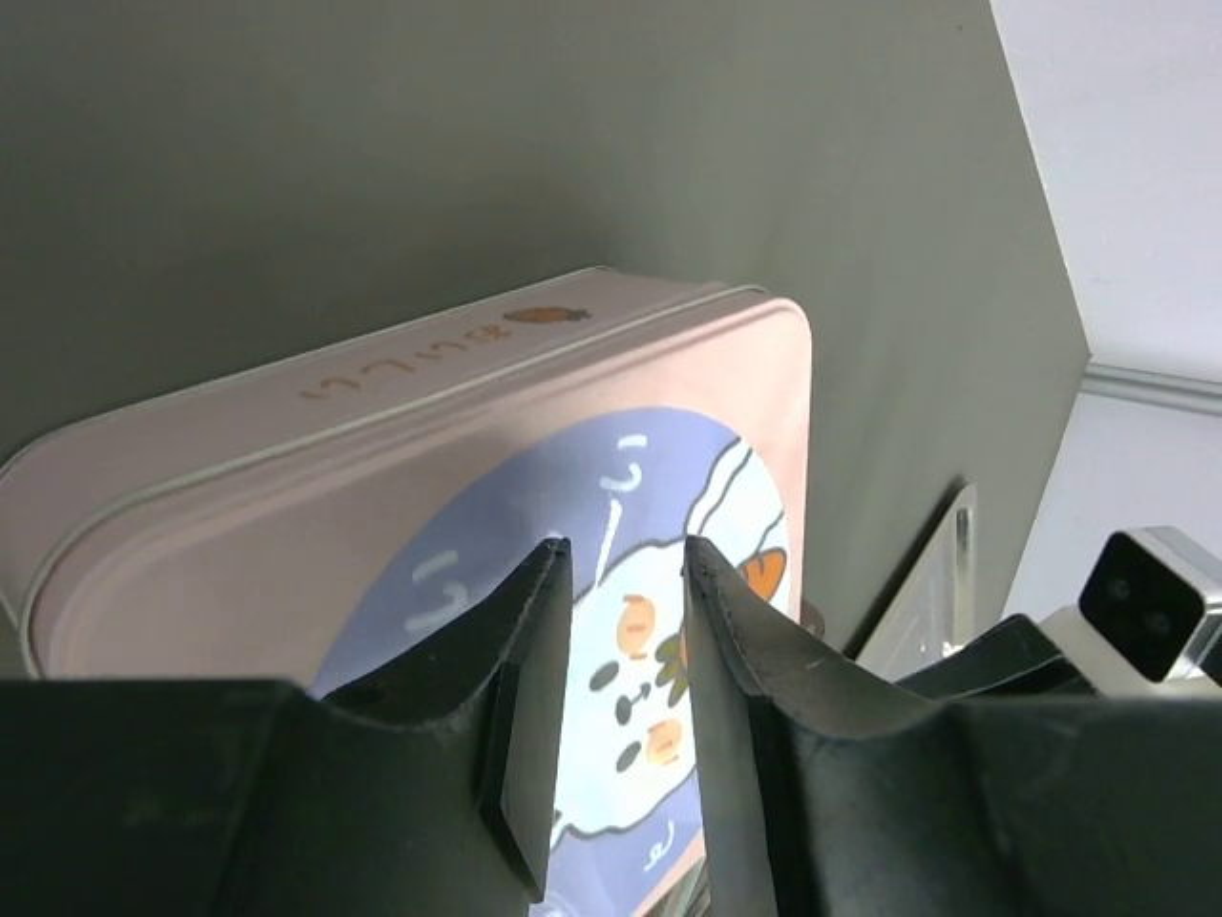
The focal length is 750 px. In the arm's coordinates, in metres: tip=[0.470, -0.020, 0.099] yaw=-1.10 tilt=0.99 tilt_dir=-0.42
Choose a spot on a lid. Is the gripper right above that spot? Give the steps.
Lid: at (625, 554)
Spot straight below the gripper: (559, 531)
Offset right in the image ≈ 0.021 m
Offset up in the image ≈ -0.013 m
Image right, in the arm's axes = (cos(yaw), sin(yaw)) = (cos(-1.10), sin(-1.10)) = (0.454, -0.891)
Image up, in the arm's axes = (-sin(yaw), cos(yaw)) = (0.891, 0.454)
Move = offset right × image right + offset up × image up = 0.021 × (0.454, -0.891) + (-0.013) × (0.891, 0.454) = (-0.002, -0.025) m
Target = tip + move = (0.470, -0.020) + (-0.002, -0.025) = (0.468, -0.045) m
Distance to move = √((-0.002)² + (-0.025)²) = 0.025 m
Lined up (within 0.02 m)? 0.025 ≥ 0.02, so no
